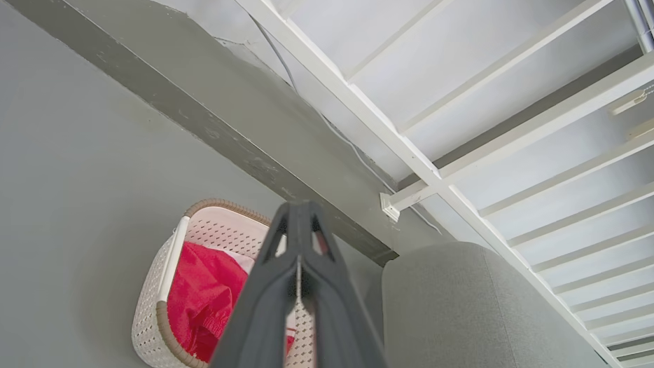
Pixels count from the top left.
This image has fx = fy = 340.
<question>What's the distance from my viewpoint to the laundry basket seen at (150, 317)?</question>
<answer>That's 36.7 centimetres.</answer>
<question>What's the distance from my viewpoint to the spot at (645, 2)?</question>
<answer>That's 69.7 centimetres.</answer>
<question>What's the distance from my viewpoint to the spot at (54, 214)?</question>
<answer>That's 42.7 centimetres.</answer>
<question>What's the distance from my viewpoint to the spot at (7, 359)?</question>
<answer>That's 32.0 centimetres.</answer>
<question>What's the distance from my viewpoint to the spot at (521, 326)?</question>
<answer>That's 58.1 centimetres.</answer>
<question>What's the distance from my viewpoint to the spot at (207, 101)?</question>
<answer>That's 66.8 centimetres.</answer>
